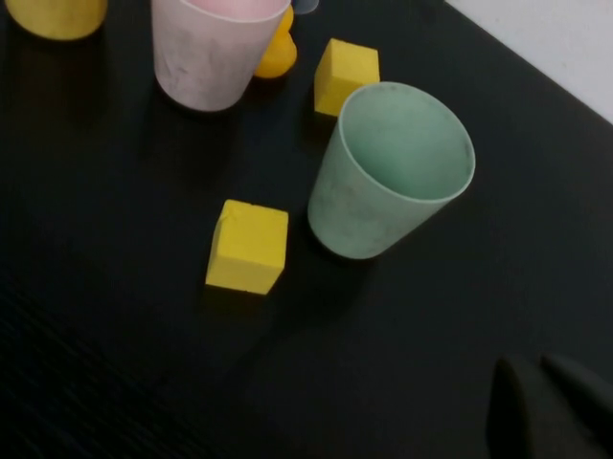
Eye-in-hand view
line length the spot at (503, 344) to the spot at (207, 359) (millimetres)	199
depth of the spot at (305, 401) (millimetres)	318
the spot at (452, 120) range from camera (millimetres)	341
